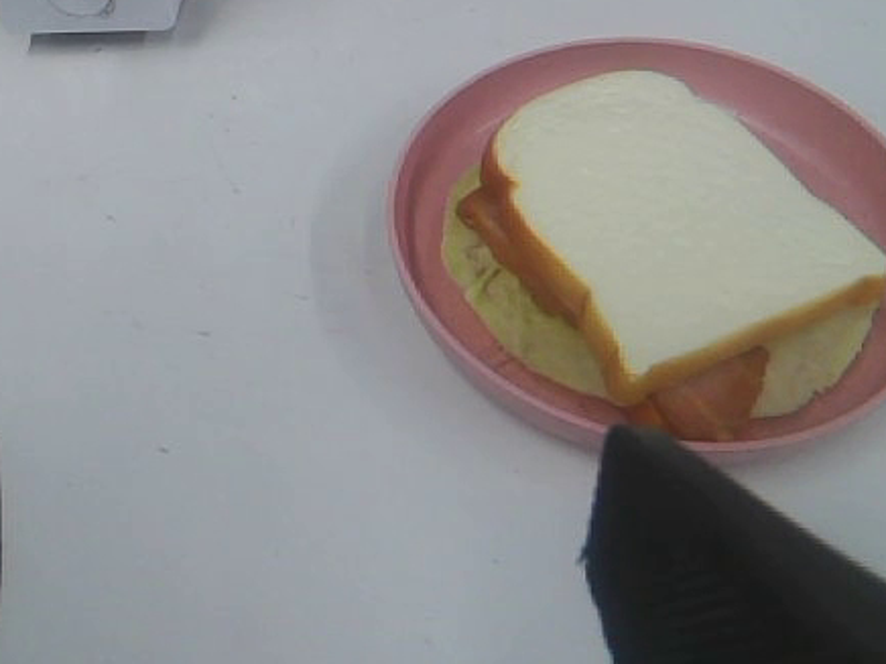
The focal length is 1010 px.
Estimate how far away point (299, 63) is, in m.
0.53
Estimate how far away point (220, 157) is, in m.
0.49
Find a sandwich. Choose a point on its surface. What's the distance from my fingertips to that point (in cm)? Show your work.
Where the fingertips would meet: pixel (297, 506), depth ≈ 12.0 cm
Sandwich: pixel (635, 246), depth ≈ 37.0 cm
Forward = object depth − fingertip depth = 37.0 − 12.0 = 25.0 cm
Right of the fingertips ≈ 12.3 cm
Down from the fingertips ≈ -3.0 cm
Straight-line distance = √(forward² + right² + down²) = √(25.0² + 12.3² + (-3.0)²) = 28.0 cm
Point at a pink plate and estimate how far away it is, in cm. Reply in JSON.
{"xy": [830, 147], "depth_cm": 43.6}
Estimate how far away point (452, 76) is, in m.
0.51
